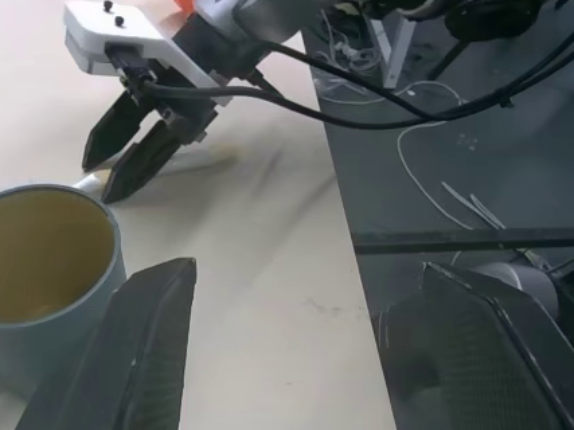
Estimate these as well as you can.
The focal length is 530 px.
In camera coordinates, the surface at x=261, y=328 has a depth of 31.1 centimeters.
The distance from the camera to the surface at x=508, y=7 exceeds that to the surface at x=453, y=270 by 25.0 centimeters.
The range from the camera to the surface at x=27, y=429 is 5.9 centimeters.
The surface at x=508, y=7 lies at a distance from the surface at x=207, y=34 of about 19.1 centimeters.
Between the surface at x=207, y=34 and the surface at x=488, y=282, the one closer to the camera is the surface at x=488, y=282.
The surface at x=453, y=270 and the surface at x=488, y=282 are 0.9 centimeters apart.
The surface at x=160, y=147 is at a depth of 35.1 centimeters.
